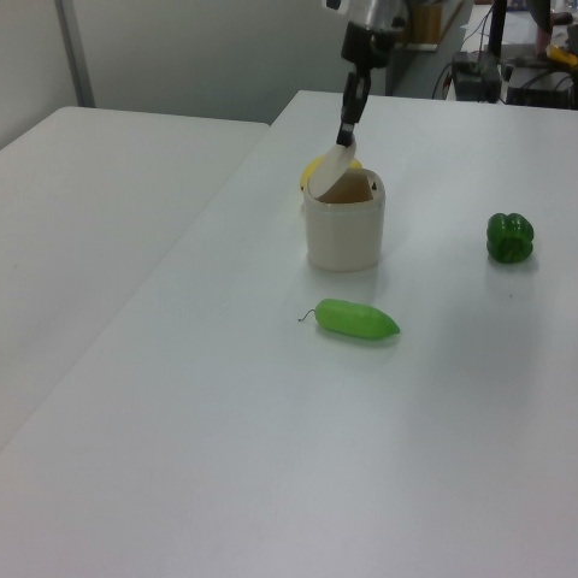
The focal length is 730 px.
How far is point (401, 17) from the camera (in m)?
1.046
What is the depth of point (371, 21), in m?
1.038
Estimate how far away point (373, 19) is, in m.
1.036
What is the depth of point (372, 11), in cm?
103.2
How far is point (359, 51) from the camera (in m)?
1.066
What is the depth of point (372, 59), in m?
1.069
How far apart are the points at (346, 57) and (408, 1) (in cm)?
16.0
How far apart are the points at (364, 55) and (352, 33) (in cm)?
3.7
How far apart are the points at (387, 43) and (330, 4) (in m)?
0.109
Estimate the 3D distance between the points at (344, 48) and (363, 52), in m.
0.033
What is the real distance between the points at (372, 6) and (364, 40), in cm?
4.8
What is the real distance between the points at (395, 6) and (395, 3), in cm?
0.5
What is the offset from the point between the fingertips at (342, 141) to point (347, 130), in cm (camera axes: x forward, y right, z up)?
-2.3, 0.5, 1.2
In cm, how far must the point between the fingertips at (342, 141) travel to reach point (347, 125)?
2.9
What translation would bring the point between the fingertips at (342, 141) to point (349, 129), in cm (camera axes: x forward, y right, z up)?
-2.5, 0.8, 1.4
